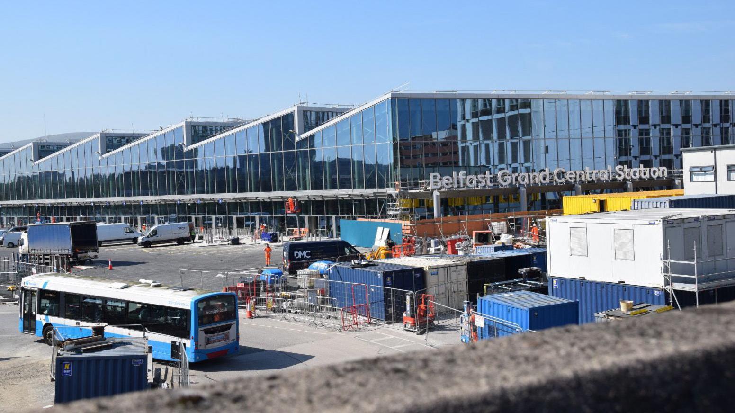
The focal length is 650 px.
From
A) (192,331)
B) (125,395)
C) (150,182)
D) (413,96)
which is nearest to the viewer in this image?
(125,395)

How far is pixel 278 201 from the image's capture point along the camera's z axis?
62.2 meters

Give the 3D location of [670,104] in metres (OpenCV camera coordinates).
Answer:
(29.29, -9.85, 62.97)

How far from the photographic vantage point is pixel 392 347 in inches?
811

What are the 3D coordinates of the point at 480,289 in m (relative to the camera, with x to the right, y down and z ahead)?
(4.59, 3.36, 26.53)

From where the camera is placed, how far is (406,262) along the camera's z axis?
89.1 feet

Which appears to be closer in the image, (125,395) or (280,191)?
(125,395)

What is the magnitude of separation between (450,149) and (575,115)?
14.3 m

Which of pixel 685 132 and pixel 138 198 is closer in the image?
pixel 685 132

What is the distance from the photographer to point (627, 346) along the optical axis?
6.45ft

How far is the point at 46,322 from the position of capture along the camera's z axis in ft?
77.7

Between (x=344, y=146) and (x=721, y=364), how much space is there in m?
53.6

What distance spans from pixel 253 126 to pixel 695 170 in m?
38.3

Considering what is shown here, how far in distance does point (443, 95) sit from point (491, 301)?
116 feet

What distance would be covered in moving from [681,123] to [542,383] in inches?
2710

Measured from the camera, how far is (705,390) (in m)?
1.91

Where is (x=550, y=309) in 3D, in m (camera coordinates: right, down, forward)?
(4.99, 2.81, 17.78)

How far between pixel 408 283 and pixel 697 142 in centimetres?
5060

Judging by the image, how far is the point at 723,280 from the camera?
1928 cm

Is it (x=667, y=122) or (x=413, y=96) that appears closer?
(x=413, y=96)

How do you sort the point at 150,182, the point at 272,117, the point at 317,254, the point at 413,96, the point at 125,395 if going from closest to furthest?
the point at 125,395
the point at 317,254
the point at 413,96
the point at 272,117
the point at 150,182

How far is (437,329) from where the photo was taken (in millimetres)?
22922

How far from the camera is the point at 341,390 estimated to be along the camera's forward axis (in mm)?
1837
